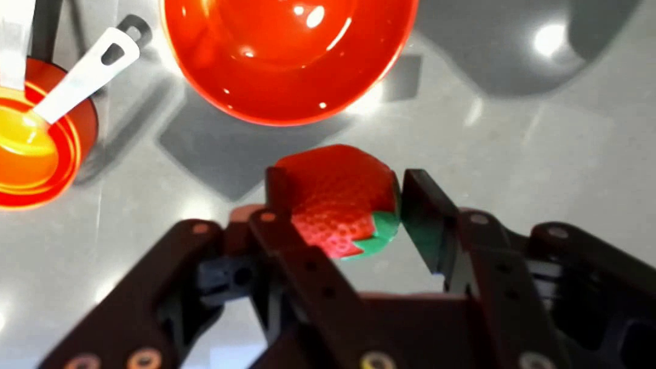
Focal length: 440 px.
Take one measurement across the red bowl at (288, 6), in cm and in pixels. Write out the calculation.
Actual span ≈ 13.5 cm
Edges: (164, 28), (410, 28)
Span in pixels = 410 - 164 = 246 px
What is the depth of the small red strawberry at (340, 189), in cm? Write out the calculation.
Actual span ≈ 4.2 cm
Edges: (328, 146), (360, 256)
Span in pixels = √((360 - 328)² + (256 - 146)²) = 115 px
Depth = focal length · actual span / span in pixels = 440 · 4.2 / 115 = 16.1 cm
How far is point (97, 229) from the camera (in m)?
0.346
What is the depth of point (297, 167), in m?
0.162
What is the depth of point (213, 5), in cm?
27.6
